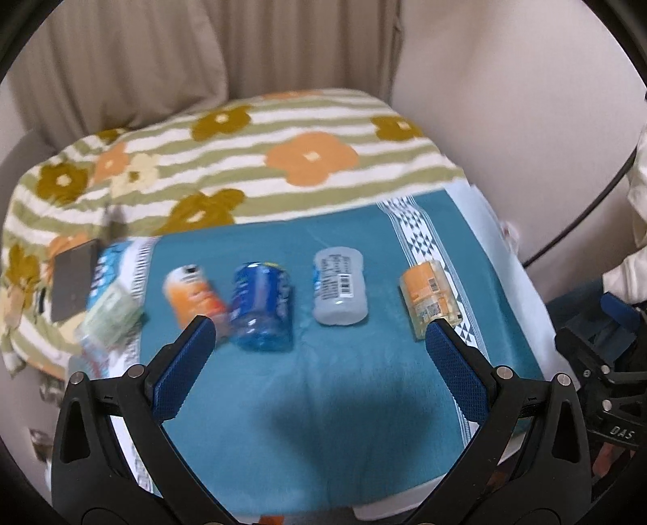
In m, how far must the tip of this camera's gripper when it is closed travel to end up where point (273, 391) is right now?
0.175

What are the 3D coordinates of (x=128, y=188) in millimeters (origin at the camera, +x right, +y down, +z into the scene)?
(-717, -225, 696)

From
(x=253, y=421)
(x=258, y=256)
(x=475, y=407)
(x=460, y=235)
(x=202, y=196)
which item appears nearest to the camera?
(x=475, y=407)

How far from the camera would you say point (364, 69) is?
45.37 inches

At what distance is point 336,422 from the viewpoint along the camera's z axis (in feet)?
0.733

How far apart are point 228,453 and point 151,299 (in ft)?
0.764

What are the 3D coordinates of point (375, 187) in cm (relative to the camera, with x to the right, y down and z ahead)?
(15.1, -17.7, 69.1)

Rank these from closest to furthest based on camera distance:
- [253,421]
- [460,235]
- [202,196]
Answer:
[253,421] → [460,235] → [202,196]

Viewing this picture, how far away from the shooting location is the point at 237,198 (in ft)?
2.176

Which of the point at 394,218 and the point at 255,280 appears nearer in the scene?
the point at 255,280

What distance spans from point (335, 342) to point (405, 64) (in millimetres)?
1368

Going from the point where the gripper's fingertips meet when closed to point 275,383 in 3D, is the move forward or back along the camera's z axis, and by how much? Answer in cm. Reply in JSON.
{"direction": "forward", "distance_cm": 11.7}

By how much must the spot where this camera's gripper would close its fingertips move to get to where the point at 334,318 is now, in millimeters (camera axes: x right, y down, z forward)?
(14, 41, 135)

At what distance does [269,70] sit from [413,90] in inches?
29.91

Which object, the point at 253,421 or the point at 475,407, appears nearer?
the point at 475,407

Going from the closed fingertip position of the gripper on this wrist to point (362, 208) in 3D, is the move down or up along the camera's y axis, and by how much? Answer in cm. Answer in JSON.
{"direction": "up", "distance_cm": 10.4}

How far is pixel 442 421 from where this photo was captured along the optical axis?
21.7 centimetres

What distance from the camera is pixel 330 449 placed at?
8.05 inches

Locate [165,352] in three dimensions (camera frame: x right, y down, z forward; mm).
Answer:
(-59, 39, 74)

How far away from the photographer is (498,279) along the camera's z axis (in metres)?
0.315

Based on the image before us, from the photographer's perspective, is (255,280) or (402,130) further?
(402,130)

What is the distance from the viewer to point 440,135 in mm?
962

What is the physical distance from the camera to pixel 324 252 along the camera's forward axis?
11.28 inches

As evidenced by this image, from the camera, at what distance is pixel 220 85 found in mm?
904

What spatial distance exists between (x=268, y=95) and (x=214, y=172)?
25.28 inches

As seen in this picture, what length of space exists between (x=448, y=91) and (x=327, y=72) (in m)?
0.685

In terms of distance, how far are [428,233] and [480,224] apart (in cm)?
10.1
